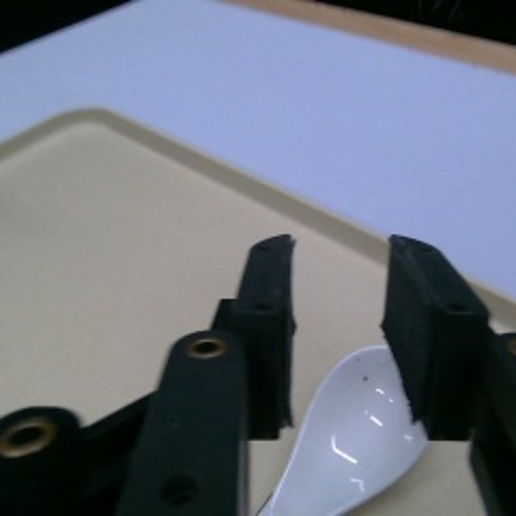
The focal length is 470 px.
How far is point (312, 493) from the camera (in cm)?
16.6
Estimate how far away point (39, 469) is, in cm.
5.5
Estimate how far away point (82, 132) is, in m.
0.34
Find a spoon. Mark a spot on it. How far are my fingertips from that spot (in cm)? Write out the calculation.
Where the fingertips would meet: pixel (337, 285), depth ≈ 11.2 cm
Spoon: pixel (362, 443), depth ≈ 17.6 cm
Forward = object depth - fingertip depth = 17.6 - 11.2 = 6.4 cm
Right of the fingertips ≈ 1.5 cm
Down from the fingertips ≈ 6.4 cm
Straight-line distance = √(forward² + right² + down²) = √(6.4² + 1.5² + 6.4²) = 9.2 cm
